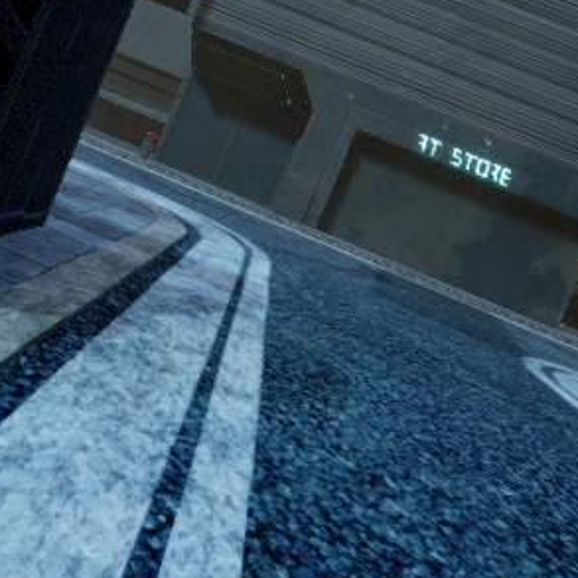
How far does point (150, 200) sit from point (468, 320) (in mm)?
4479

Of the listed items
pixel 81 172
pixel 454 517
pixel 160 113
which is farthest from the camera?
pixel 160 113

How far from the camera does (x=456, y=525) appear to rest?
2.41m

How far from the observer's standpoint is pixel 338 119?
40.0 feet

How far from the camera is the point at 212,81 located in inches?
503

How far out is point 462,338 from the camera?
22.7 feet

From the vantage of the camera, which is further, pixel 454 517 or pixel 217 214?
pixel 217 214

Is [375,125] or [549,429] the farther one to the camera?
[375,125]

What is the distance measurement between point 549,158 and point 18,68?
1177cm

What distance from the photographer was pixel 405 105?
1215cm

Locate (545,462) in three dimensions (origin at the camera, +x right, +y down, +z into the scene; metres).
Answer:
(1.33, 0.86, 3.68)

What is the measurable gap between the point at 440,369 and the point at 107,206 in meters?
3.07

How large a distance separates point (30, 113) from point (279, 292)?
2586mm

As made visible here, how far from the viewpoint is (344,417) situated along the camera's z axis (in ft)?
9.68

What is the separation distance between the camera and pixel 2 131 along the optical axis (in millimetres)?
2703

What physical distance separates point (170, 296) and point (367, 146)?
9.64 meters

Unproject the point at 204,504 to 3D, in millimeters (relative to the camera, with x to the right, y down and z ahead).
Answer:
(-233, 545, 1805)

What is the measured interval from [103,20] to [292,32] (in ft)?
30.8

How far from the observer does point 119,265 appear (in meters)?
3.65

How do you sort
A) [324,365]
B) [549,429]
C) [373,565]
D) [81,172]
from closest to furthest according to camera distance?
[373,565] < [324,365] < [549,429] < [81,172]

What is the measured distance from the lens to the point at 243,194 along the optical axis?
13247mm

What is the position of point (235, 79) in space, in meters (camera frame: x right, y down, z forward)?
(-1.13, -4.43, 12.65)
